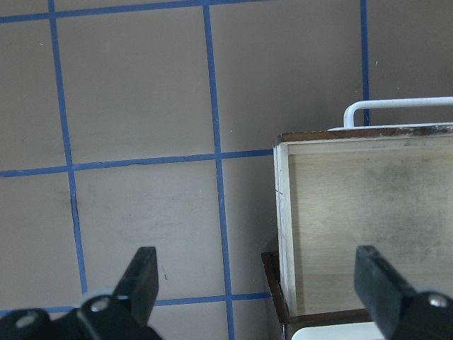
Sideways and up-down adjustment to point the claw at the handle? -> Right by 220 mm and up by 70 mm.
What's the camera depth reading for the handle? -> Approx. 375 mm.
